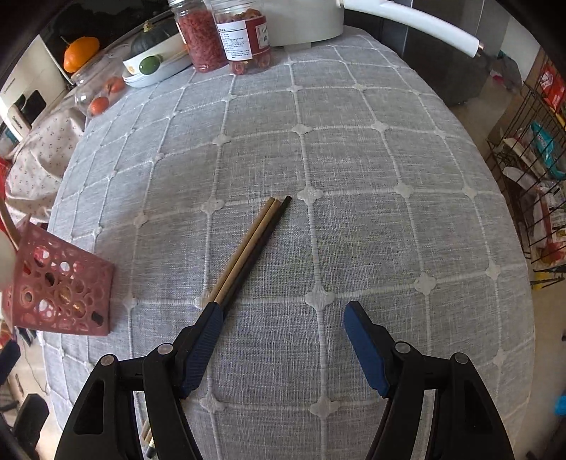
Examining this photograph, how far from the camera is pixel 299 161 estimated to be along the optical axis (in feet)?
0.520

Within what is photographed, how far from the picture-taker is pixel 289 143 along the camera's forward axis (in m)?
0.165

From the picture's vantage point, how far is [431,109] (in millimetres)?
164

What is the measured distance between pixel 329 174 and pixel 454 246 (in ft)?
0.355

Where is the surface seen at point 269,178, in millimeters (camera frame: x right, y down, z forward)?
(-11, -53, 157)

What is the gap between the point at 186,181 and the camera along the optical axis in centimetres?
16.5

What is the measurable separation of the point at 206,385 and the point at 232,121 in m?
0.223

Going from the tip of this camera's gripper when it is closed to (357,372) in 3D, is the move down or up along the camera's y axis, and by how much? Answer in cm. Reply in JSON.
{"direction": "down", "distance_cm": 3.7}

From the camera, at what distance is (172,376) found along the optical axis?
0.062 meters

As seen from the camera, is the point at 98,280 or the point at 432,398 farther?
the point at 98,280

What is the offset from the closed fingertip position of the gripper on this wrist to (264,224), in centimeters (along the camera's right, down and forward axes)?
(-1.4, -5.2, 1.3)

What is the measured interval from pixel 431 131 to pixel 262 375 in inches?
9.97

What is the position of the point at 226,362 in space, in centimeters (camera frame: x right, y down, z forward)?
(-3.7, 7.2, 12.0)

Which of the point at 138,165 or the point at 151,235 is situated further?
the point at 138,165

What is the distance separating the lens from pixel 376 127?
16.1 cm

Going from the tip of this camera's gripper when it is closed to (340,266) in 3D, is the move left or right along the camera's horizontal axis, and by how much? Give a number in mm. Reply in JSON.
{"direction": "right", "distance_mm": 33}

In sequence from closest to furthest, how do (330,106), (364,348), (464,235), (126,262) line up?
(364,348)
(464,235)
(126,262)
(330,106)

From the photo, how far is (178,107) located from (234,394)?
29.8 cm

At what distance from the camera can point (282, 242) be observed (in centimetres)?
14.1

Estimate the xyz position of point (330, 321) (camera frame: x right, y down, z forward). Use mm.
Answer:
(27, 43, 122)

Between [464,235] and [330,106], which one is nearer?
[464,235]

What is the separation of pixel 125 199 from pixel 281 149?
15.8 cm

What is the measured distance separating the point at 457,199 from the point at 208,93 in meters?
0.287

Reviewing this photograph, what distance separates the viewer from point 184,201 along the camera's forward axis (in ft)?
0.523

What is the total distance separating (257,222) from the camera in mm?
143

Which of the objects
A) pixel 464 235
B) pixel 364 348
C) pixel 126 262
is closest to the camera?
pixel 364 348

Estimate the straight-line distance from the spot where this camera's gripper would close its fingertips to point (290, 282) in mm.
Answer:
16
